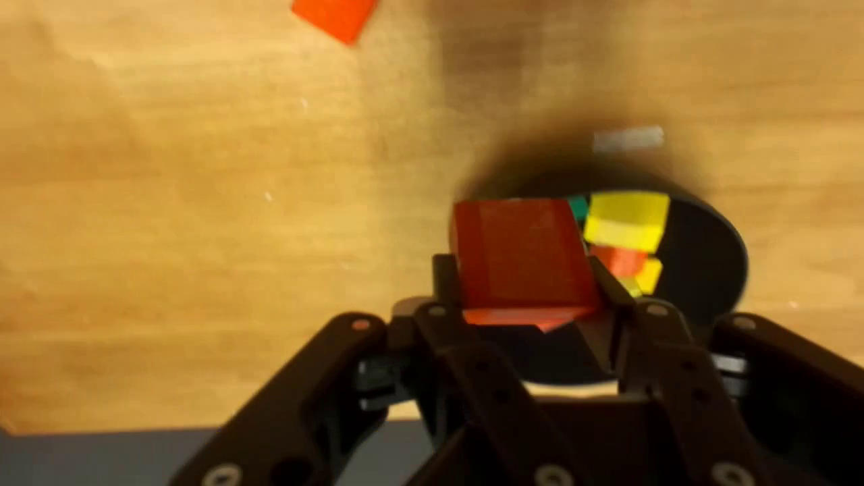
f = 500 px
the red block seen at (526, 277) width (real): 40 millimeters
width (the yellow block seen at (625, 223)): 40 millimeters
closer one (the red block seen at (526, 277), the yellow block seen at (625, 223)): The red block
